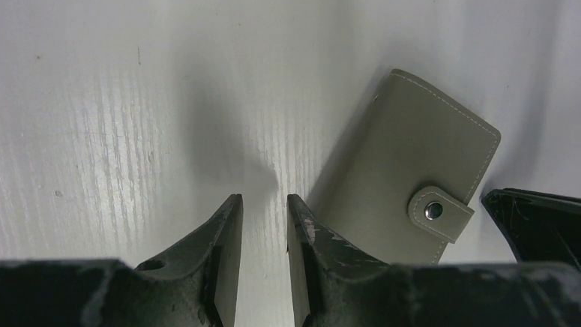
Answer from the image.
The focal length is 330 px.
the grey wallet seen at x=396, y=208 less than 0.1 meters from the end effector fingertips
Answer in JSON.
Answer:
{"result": true}
